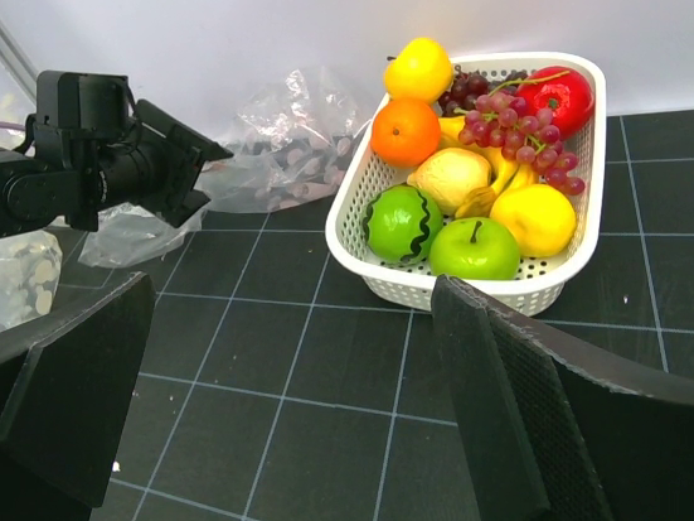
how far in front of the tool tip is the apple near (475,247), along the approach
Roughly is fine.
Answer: Approximately 19cm.
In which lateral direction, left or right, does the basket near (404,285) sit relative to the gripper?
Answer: Right.
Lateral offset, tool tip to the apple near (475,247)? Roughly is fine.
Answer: 16cm right.
